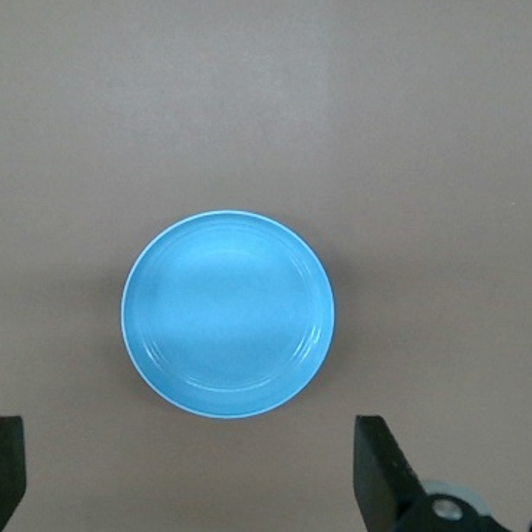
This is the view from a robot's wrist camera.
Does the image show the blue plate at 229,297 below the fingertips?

No.

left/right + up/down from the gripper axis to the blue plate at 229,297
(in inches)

0.5 in right; 1.9 in down.

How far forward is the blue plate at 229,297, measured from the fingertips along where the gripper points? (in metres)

About 0.369 m.

